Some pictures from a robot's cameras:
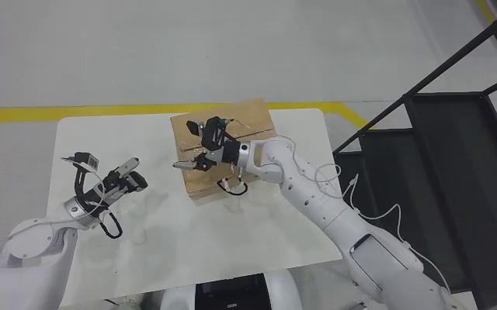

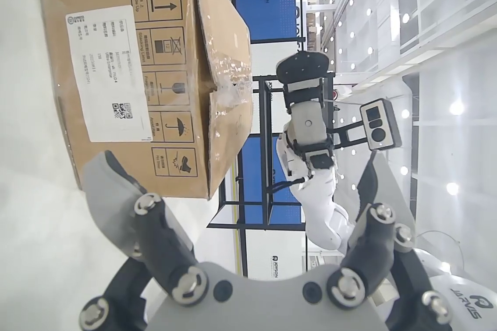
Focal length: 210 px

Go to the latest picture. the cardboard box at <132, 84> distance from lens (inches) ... 7.8
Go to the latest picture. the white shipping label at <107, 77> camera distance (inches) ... 7.8
